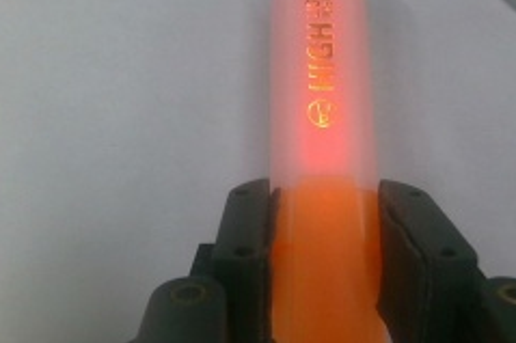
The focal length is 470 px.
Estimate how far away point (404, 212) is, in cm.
8.3
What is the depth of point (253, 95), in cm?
14.7
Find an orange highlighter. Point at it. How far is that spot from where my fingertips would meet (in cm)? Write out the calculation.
Where the fingertips would meet: at (319, 216), depth ≈ 11.2 cm
Orange highlighter: at (324, 257), depth ≈ 7.9 cm
Ahead = object depth − fingertip depth = 7.9 − 11.2 = -3.3 cm
Right of the fingertips ≈ -0.2 cm
Down from the fingertips ≈ 0.5 cm
Straight-line distance = √(ahead² + right² + down²) = √((-3.3)² + (-0.2)² + 0.5²) = 3.3 cm
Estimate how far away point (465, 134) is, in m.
0.140
